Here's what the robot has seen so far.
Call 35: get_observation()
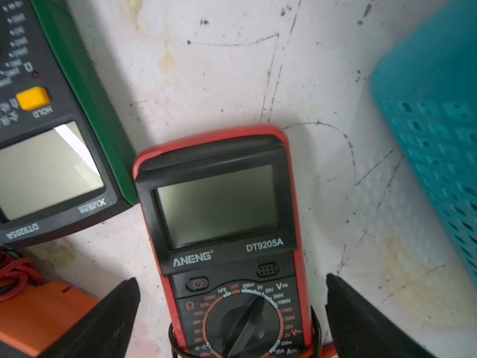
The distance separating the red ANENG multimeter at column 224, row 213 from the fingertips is 3 centimeters.
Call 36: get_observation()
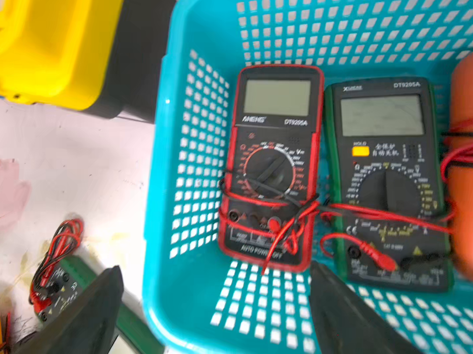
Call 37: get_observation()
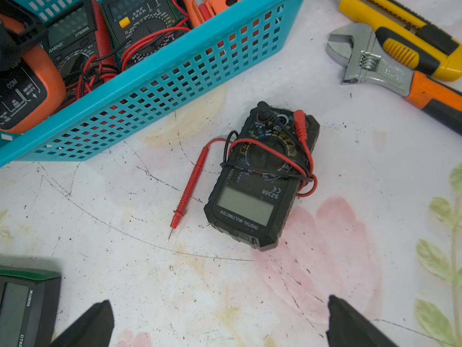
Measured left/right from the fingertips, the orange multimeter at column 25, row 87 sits 17 centimeters to the left.
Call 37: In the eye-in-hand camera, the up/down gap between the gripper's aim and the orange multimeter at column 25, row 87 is 7 centimeters up.
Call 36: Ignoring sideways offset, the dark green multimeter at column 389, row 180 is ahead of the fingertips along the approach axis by 9 centimeters.
